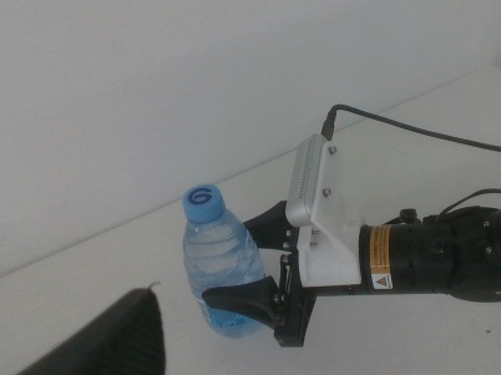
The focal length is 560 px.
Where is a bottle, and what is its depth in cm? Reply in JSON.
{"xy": [219, 247], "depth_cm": 45.4}
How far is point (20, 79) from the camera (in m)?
0.500
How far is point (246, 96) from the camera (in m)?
0.654
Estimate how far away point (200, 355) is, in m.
0.528
